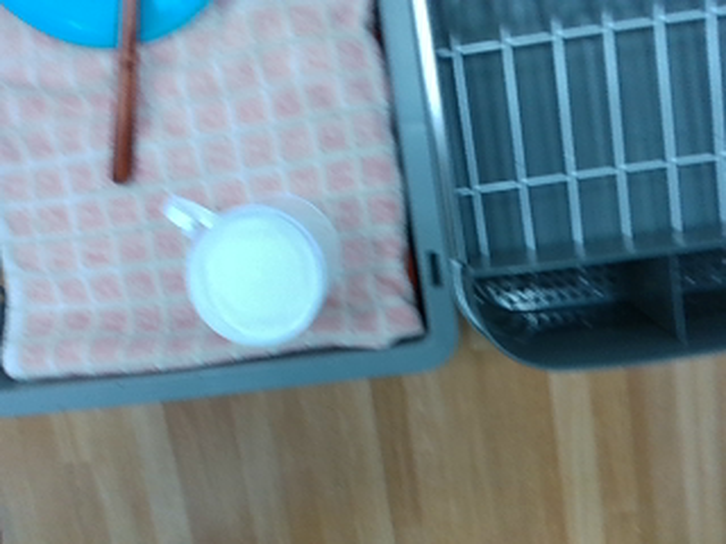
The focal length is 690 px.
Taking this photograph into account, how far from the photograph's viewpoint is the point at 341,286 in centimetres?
41.2

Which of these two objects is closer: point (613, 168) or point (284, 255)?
point (284, 255)

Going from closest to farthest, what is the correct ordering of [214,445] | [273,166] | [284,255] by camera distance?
[284,255] → [273,166] → [214,445]

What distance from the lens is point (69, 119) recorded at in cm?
41.1

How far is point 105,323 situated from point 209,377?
0.080 m

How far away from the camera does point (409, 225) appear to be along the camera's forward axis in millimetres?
404

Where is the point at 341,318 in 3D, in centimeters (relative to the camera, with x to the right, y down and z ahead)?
(-2.0, 2.8, 40.6)

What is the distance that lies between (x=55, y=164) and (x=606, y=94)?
0.341 meters

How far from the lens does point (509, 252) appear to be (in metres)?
0.444

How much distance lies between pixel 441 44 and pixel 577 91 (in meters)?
0.091

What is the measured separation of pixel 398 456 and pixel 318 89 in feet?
0.950

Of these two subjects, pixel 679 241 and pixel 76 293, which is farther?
pixel 76 293

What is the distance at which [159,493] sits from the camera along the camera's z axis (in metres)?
0.556

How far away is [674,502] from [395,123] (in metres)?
0.364

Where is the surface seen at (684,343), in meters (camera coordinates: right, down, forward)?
(0.160, 0.038, 0.361)

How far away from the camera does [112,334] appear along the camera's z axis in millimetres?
423

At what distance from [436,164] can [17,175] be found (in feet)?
0.829

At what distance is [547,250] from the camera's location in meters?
0.429

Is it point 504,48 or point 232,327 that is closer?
point 232,327

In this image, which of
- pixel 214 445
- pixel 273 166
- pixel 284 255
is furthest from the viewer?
pixel 214 445

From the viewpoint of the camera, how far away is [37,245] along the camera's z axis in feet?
1.391

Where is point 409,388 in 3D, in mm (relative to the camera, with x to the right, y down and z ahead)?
(26, 90, 525)

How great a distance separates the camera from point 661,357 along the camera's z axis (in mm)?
351
